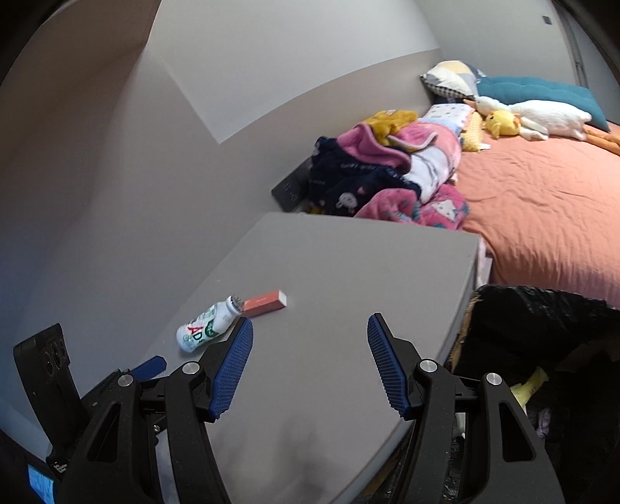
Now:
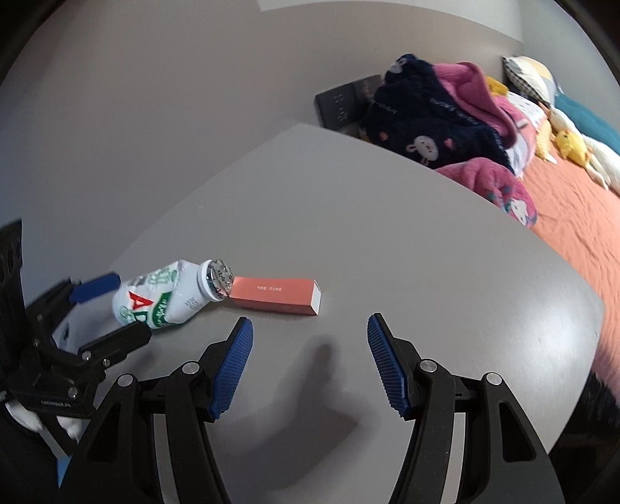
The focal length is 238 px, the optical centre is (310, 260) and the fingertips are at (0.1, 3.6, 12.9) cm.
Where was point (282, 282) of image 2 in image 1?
[266, 295]
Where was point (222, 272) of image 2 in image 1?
[238, 300]
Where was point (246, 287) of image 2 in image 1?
[250, 303]
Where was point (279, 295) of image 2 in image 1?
[265, 301]
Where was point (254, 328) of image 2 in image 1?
[254, 326]
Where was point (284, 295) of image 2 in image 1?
[267, 299]
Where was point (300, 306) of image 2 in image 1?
[274, 302]
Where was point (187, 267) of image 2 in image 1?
[219, 304]
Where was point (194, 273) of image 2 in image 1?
[224, 305]
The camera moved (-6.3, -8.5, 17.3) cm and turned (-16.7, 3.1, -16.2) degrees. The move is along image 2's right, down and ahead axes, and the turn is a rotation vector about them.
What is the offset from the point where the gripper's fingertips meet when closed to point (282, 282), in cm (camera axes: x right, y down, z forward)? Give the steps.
Same point in image 1: (266, 295)
Lens distortion: small
Corrected for the turn = (266, 295) rotated by (16.7, -3.1, 16.2) degrees = (254, 210)
Shift in y = 210 - 282 = -72 px
Pixels from centre = 210 - 260 = -50 px
Depth = (focal length × move down - pixels from centre × move ahead) / shift = (238 × (-8.5) - (-50) × 17.3) / (-72) = (-2023 - (-865)) / (-72) = -1158 / (-72) = 16.1 cm
Right of the camera = (x - centre x) × depth / focal length = (282 - 310) × 16.1 / 238 = -1.9 cm
Down from the camera = (y - centre y) × depth / focal length = (282 - 260) × 16.1 / 238 = 1.5 cm
From the fingertips = (right, down, depth) - fingertips = (-1.9, 1.5, 16.1) - (0.1, 3.6, 12.9) = (-2.0, -2.1, 3.2) cm
Between the fingers? no
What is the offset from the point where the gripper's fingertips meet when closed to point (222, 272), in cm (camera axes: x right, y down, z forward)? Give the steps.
Same point in image 1: (238, 300)
Lens distortion: small
Corrected for the turn = (238, 300) rotated by (16.7, -3.1, 16.2) degrees = (225, 207)
Shift in y = 207 - 272 = -65 px
Pixels from centre = 207 - 260 = -53 px
Depth = (focal length × move down - pixels from centre × move ahead) / shift = (238 × (-8.5) - (-53) × 17.3) / (-65) = (-2023 - (-916.9)) / (-65) = -1106.1 / (-65) = 17.0 cm
Right of the camera ≈ -6.6 cm
Down from the camera ≈ 0.9 cm
From the fingertips = (right, down, depth) - fingertips = (-6.6, 0.9, 17.0) - (0.1, 3.6, 12.9) = (-6.7, -2.7, 4.1) cm
Between the fingers? no
